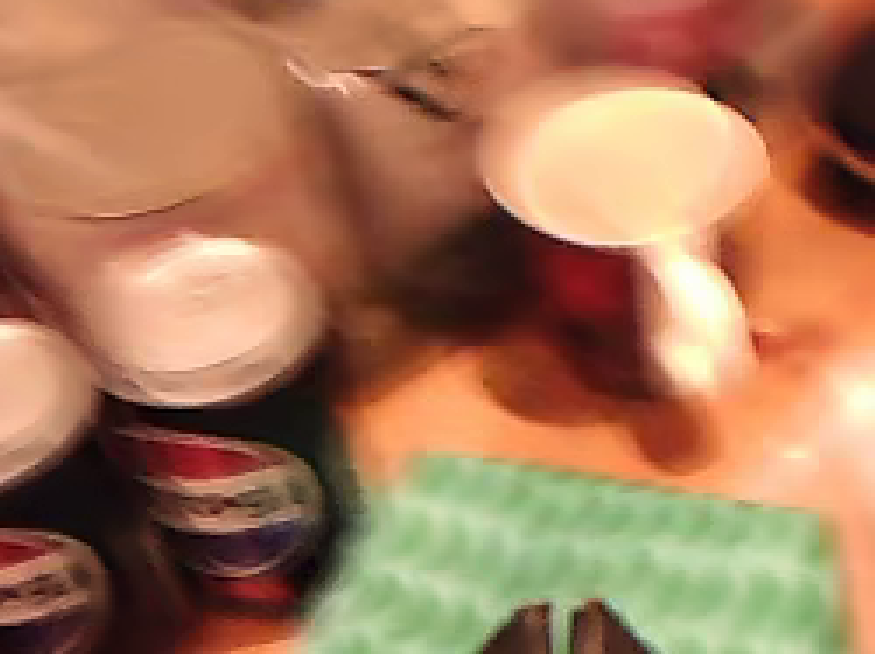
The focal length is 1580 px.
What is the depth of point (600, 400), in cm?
55.0
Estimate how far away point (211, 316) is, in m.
0.442
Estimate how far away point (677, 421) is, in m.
0.538
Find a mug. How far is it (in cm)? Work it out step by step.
Pixel: (628, 169)
Endpoints: (626, 71), (626, 393)
Size in the image = 393 - 71 = 322 px
Real size ≈ 11.4 cm
Depth = focal length × real size / size in the image = 1580 × 11.4 / 322 = 55.9 cm
